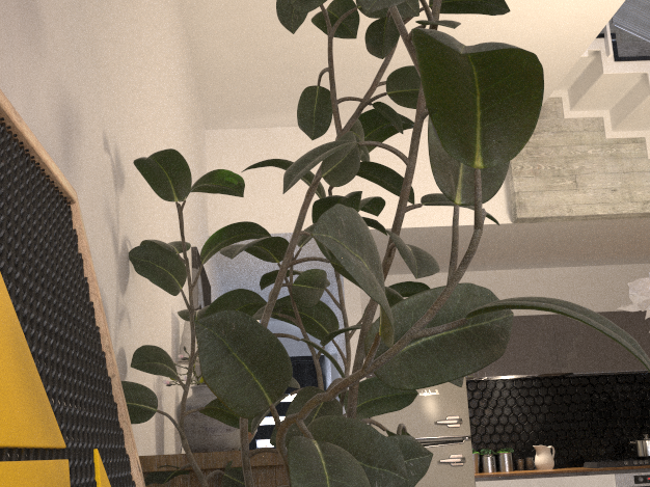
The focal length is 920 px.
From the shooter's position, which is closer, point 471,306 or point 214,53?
point 471,306

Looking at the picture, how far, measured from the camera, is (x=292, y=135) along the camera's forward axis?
692 centimetres

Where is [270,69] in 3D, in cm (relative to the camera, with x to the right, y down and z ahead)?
(-35, -111, 586)

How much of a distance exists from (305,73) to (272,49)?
437 millimetres

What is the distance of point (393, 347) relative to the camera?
3.54ft

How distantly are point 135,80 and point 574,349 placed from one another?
621 cm

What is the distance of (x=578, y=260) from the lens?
8454 millimetres

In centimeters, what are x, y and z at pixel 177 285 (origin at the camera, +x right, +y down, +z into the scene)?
(-41, 11, 253)

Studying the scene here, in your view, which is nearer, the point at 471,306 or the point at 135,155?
the point at 471,306

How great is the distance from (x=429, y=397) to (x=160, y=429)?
15.7 ft

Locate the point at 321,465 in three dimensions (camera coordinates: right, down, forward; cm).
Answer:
(0, 26, 110)

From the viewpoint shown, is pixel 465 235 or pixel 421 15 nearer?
pixel 421 15

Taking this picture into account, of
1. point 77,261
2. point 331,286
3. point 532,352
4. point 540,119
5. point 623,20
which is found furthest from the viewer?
point 331,286

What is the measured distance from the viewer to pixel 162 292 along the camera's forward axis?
3.42m

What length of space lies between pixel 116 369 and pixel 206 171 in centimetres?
538

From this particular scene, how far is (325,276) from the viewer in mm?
1958

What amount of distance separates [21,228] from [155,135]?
2378 mm

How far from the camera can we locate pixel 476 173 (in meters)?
1.01

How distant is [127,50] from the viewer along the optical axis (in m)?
2.73

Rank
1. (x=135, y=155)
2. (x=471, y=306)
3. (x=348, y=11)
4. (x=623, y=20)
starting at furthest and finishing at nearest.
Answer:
(x=623, y=20)
(x=135, y=155)
(x=348, y=11)
(x=471, y=306)

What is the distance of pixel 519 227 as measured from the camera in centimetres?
703

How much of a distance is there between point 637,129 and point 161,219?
4.50 metres

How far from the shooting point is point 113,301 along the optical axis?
7.50 ft
